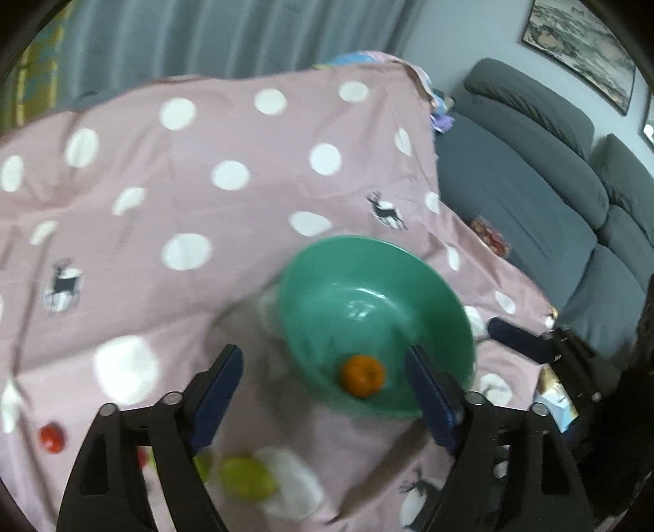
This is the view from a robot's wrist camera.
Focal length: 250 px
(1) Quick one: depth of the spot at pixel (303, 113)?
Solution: It's 45.5 centimeters away.
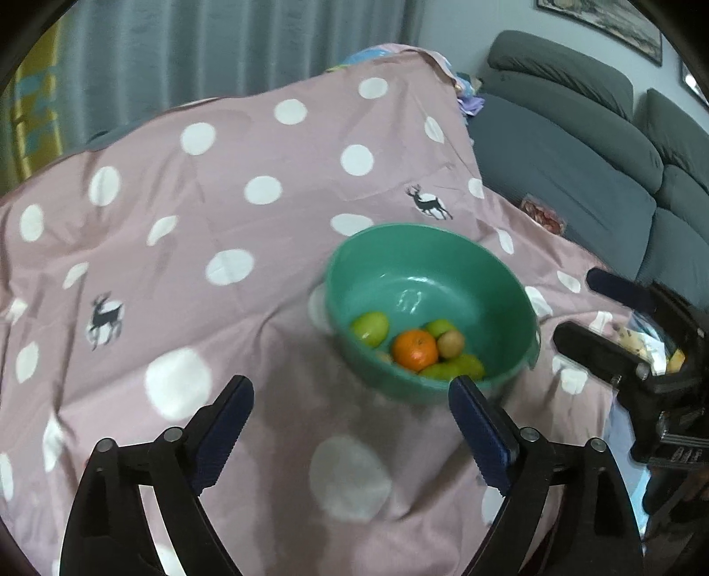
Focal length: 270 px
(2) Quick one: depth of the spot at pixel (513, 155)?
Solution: It's 54.1 centimeters away.
